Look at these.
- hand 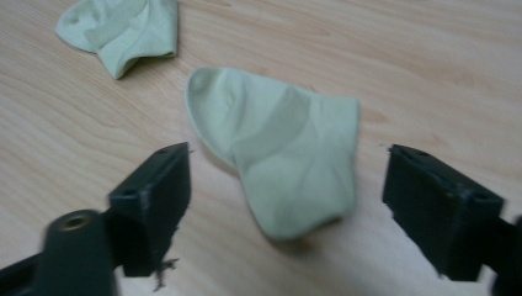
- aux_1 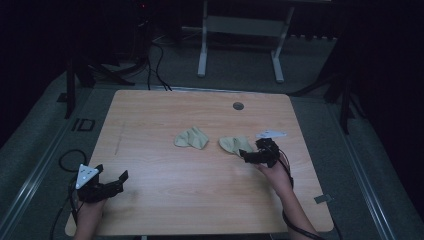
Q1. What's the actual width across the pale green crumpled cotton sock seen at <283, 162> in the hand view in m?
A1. Approximately 0.089m.

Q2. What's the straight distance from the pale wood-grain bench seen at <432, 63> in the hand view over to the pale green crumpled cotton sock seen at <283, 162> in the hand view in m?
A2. Approximately 0.142m.

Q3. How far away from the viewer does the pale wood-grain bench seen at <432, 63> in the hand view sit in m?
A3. Approximately 0.202m.

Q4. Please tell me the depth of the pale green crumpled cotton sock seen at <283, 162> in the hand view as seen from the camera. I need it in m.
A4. Approximately 0.167m.

